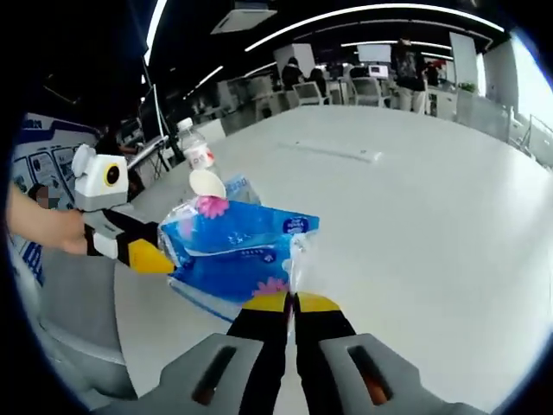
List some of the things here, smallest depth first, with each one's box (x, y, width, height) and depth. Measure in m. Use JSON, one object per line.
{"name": "clear plastic bottle", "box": [178, 125, 42, 53], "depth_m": 0.321}
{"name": "computer monitor", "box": [139, 86, 26, 57], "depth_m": 0.554}
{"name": "white office chair", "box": [352, 77, 33, 31], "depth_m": 2.003}
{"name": "computer monitor", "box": [369, 65, 20, 14], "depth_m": 2.196}
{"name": "white office chair", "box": [293, 82, 31, 23], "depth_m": 2.545}

